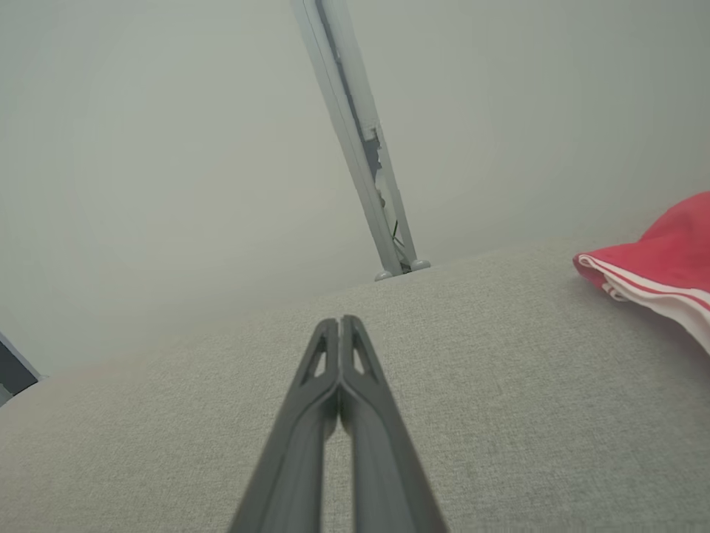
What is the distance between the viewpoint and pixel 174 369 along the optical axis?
0.409 meters

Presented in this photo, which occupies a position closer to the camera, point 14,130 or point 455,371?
point 455,371

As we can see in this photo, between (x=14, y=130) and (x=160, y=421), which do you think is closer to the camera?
(x=160, y=421)

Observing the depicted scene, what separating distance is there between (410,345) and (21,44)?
804mm

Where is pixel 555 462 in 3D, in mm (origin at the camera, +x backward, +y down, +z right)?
(-193, 102, 104)

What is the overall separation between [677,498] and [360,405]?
0.599 feet

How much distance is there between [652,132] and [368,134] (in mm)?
462

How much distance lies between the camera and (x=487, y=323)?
301 millimetres

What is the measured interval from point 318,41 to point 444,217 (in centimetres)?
37.1

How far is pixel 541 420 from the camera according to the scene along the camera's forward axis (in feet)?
0.705

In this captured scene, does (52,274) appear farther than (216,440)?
Yes

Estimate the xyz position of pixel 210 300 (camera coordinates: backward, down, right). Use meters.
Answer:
(-0.786, 0.074, -0.317)

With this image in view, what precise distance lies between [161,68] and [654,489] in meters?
0.762

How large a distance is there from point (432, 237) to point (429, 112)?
0.752ft

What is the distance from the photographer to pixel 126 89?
60.3 centimetres

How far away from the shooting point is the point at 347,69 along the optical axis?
1.944ft

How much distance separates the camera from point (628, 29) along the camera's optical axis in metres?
0.541

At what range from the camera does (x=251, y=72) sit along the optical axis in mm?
594

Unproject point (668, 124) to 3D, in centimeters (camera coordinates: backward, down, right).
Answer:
(-59.6, -22.8, 50.4)

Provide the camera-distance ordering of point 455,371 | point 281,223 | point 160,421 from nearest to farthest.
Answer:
1. point 455,371
2. point 160,421
3. point 281,223

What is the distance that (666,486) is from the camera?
168 millimetres

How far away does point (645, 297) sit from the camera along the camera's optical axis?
0.234 metres

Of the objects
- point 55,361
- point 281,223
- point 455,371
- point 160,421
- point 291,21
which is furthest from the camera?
point 55,361
